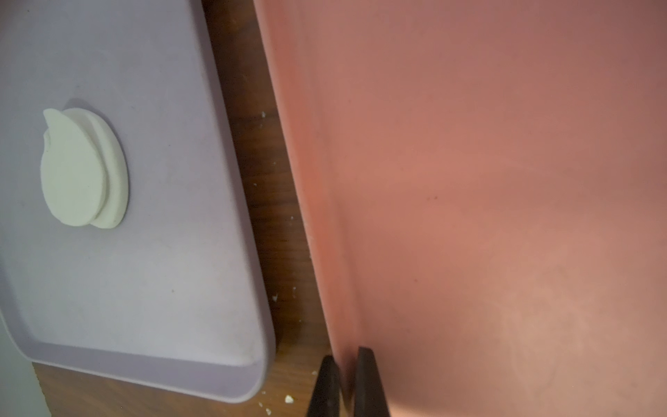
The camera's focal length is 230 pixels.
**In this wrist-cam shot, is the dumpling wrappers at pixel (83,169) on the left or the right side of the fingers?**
Left.

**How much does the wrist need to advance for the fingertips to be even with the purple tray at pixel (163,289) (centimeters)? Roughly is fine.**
4 cm.

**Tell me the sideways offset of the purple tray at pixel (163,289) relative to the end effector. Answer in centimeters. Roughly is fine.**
Left 10 cm.

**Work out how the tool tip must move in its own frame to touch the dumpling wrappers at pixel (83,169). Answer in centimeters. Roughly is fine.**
Left 14 cm; up 5 cm; forward 6 cm.

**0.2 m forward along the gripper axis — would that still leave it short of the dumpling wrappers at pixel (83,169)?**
Nope.

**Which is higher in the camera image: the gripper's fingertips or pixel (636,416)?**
The gripper's fingertips.

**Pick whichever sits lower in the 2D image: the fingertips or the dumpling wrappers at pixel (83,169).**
The fingertips.

